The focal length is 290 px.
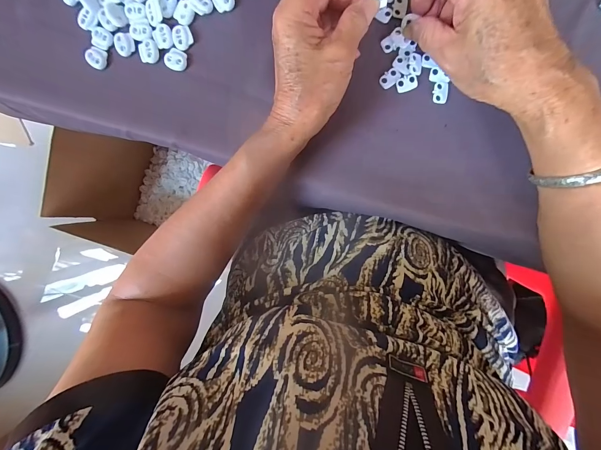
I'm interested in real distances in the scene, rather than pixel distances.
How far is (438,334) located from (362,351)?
78mm

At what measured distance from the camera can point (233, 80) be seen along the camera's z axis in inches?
11.25

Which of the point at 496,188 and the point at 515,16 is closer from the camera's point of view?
the point at 515,16

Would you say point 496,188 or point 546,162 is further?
point 496,188

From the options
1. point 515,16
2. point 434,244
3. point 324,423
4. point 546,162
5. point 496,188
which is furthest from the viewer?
point 434,244

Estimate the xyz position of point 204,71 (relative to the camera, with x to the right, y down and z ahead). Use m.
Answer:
(-0.096, -0.153, 0.288)

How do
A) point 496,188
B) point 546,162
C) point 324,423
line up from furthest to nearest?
point 496,188, point 546,162, point 324,423

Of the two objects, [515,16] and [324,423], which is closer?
[324,423]

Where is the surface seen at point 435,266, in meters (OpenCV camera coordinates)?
(0.126, 0.039, 0.270)

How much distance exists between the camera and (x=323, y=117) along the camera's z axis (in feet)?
0.743

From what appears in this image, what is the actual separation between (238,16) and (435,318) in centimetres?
33.0

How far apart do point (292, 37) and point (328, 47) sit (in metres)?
0.027

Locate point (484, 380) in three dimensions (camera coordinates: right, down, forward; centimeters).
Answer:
(12.7, 10.7, 19.9)

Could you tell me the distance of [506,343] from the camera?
296 mm

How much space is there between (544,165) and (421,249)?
112 mm

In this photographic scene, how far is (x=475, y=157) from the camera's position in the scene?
25.9cm

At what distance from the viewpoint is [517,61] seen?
0.186 m

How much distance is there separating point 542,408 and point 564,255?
169 millimetres

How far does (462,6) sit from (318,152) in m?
0.146

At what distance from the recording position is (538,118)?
0.194 meters

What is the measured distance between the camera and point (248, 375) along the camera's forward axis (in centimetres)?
17.3

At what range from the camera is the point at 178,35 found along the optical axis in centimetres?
28.1

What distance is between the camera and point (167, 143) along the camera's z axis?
296mm
